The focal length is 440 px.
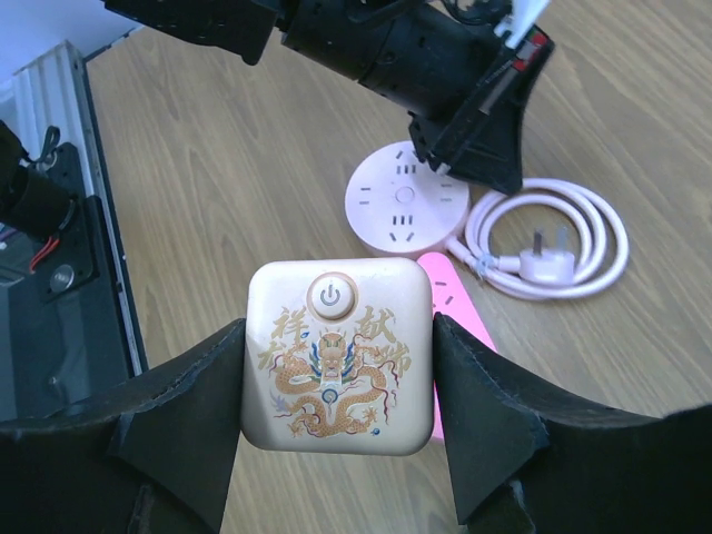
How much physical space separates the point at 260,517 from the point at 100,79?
559 mm

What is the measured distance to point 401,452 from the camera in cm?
12.1

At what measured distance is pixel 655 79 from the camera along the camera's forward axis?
35.4cm

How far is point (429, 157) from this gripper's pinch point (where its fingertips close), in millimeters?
167

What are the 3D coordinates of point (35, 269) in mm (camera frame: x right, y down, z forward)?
(-351, 0, 472)

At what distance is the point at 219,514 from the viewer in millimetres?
113

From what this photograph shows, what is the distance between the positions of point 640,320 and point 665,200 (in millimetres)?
95

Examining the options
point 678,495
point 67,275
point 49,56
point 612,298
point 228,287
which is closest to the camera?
point 678,495

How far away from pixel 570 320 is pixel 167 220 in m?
0.39

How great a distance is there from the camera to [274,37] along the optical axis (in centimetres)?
49.7

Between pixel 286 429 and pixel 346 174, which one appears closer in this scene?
pixel 286 429

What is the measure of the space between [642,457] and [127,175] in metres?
0.55

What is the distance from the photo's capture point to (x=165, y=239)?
444 millimetres

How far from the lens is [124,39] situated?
0.58m

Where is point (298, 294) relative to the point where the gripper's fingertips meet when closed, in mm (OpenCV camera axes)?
(-13, -12, -13)

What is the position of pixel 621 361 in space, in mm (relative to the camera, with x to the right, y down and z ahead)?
(178, 62, 295)

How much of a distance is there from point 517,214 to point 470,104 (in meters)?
0.12

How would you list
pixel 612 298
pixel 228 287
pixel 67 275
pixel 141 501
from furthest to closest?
pixel 67 275, pixel 228 287, pixel 612 298, pixel 141 501

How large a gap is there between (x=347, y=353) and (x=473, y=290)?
0.23m

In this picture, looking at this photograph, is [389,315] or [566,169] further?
[566,169]

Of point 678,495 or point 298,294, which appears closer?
point 678,495

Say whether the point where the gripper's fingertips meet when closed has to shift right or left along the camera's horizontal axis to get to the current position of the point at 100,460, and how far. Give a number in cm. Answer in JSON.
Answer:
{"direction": "left", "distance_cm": 3.2}

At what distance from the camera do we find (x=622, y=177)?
13.20 inches

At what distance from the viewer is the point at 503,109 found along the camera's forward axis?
0.28 m

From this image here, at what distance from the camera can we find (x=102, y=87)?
55.7 cm

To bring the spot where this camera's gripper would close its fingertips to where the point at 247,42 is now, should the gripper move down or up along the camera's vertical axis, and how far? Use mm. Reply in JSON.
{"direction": "up", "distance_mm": 135}

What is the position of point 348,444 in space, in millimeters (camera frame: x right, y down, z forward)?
(-3, 49, 122)
